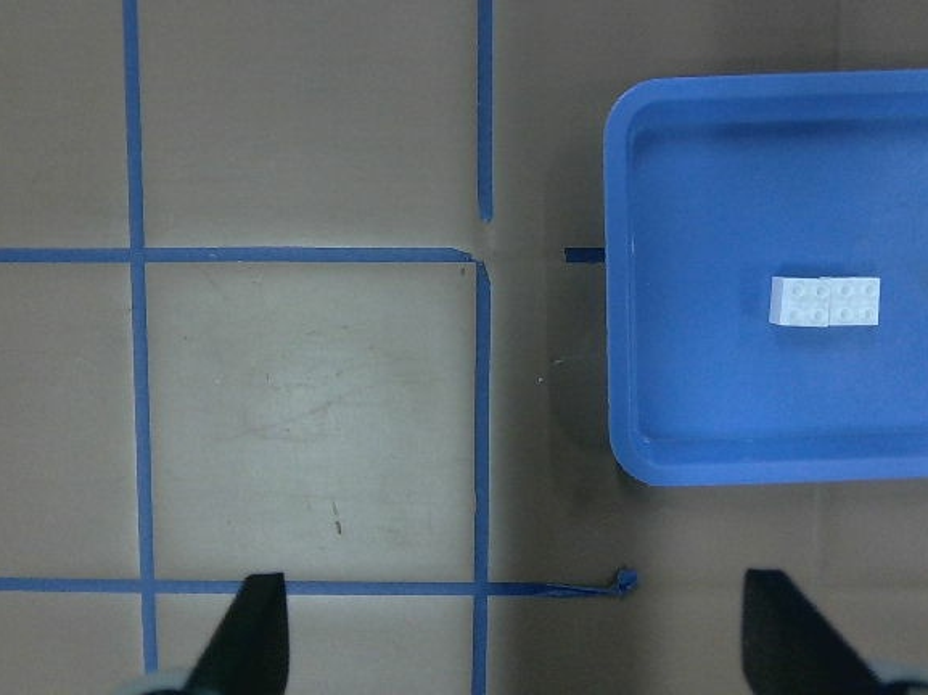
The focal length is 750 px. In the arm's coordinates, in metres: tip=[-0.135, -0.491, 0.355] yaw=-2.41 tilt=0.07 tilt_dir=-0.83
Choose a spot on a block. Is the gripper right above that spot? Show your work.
Block: at (801, 300)
Going straight down, the gripper lands at: (483, 371)
Offset right in the picture ≈ 0.213 m
Offset up in the picture ≈ 0.047 m
Picture right, in the arm's axes = (cos(yaw), sin(yaw)) = (cos(-2.41), sin(-2.41)) = (-0.744, -0.668)
Picture up, in the arm's axes = (-sin(yaw), cos(yaw)) = (0.668, -0.744)
Move = offset right × picture right + offset up × picture up = 0.213 × (-0.744, -0.668) + 0.047 × (0.668, -0.744) = (-0.127, -0.177) m
Target = tip + move = (-0.135, -0.491) + (-0.127, -0.177) = (-0.262, -0.668) m
Distance to move = √((-0.127)² + (-0.177)²) = 0.218 m
Lined up (within 0.02 m)? 0.218 ≥ 0.02, so no
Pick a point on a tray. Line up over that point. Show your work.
Tray: at (743, 180)
Going straight down, the gripper lands at: (483, 371)
Offset right in the picture ≈ 0.181 m
Offset up in the picture ≈ 0.128 m
Picture right, in the arm's axes = (cos(yaw), sin(yaw)) = (cos(-2.41), sin(-2.41)) = (-0.744, -0.668)
Picture up, in the arm's axes = (-sin(yaw), cos(yaw)) = (0.668, -0.744)
Move = offset right × picture right + offset up × picture up = 0.181 × (-0.744, -0.668) + 0.128 × (0.668, -0.744) = (-0.049, -0.216) m
Target = tip + move = (-0.135, -0.491) + (-0.049, -0.216) = (-0.184, -0.707) m
Distance to move = √((-0.049)² + (-0.216)²) = 0.221 m
Already lined up (within 0.02 m)? 0.221 ≥ 0.02, so no
